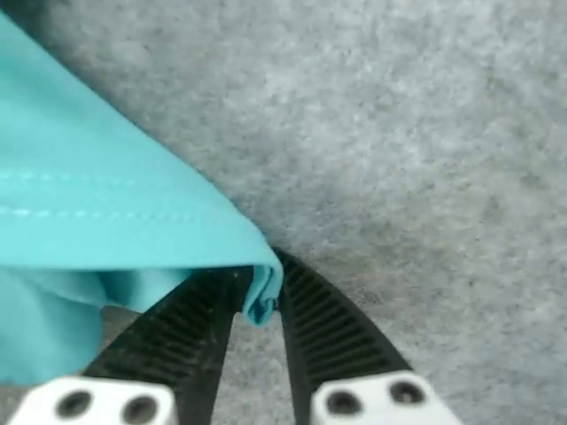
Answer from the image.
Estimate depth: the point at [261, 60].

9.8 centimeters.

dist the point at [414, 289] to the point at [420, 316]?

1.1 centimeters.

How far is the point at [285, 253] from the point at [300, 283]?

1.2 centimeters.

